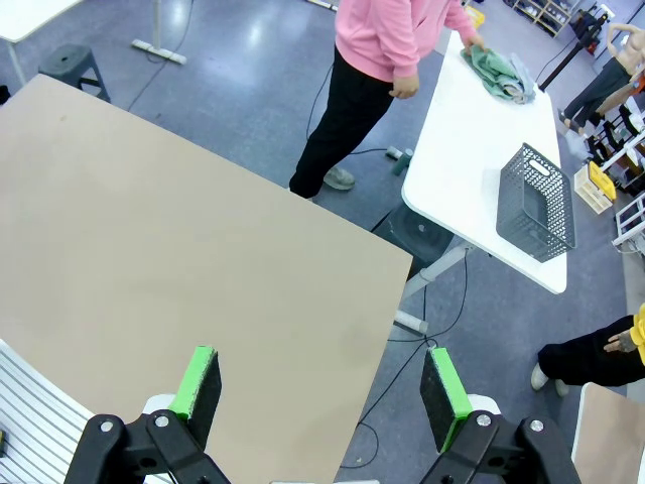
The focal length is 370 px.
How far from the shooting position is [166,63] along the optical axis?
6.733ft

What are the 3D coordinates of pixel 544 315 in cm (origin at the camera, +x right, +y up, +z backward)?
(140.3, -41.9, -200.4)

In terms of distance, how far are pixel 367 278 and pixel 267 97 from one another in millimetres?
1752

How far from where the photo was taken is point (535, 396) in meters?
1.739

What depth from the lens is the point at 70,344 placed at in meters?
0.538

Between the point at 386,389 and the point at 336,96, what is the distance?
4.115 ft

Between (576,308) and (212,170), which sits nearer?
(212,170)

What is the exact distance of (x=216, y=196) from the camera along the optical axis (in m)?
0.748

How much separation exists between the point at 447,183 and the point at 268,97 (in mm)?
1555

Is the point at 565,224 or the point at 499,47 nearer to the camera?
the point at 565,224

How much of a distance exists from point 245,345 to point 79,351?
31.8 centimetres

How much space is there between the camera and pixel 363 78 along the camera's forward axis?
1.057m

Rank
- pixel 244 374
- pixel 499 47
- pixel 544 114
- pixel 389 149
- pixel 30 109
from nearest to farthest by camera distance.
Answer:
1. pixel 244 374
2. pixel 30 109
3. pixel 544 114
4. pixel 389 149
5. pixel 499 47

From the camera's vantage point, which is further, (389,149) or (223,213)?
(389,149)

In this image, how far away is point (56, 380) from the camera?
502 millimetres

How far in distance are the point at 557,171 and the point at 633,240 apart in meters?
2.825

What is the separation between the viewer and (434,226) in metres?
1.462

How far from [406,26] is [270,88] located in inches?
59.87

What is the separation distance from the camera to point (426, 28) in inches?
36.26

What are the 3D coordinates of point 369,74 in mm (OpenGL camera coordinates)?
(139, 540, -1033)

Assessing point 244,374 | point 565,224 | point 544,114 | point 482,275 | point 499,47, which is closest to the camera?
point 244,374

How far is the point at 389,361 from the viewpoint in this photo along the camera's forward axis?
1.629m

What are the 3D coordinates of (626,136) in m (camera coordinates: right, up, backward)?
(3.167, 1.180, -2.735)
